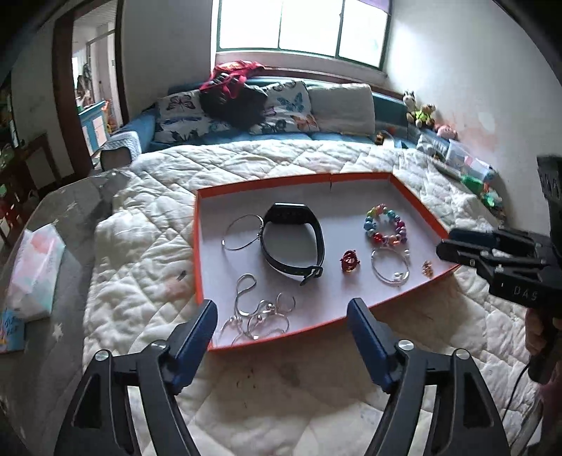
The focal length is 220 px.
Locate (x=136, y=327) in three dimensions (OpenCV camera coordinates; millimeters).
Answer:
(-143, 84, 167)

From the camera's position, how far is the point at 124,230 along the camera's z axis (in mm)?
231

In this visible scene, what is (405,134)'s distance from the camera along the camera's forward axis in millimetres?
1962

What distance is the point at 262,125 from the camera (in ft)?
4.811

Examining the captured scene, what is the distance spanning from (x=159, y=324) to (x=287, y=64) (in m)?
2.777

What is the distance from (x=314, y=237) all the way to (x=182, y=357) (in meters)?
0.222

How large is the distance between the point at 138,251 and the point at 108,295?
69 millimetres

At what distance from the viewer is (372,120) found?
1.732 metres

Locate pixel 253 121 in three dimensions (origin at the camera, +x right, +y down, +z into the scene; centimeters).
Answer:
(-21.8, -94.9, 148.3)

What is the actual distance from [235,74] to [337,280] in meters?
1.883

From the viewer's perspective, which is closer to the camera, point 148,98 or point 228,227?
point 228,227

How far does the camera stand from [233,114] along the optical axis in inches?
56.35

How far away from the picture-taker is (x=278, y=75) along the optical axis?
1667 mm

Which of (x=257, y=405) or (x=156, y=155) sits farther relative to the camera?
(x=156, y=155)

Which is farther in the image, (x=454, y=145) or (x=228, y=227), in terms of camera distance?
(x=454, y=145)

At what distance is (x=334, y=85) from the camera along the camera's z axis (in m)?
1.586

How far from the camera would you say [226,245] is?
0.251 meters
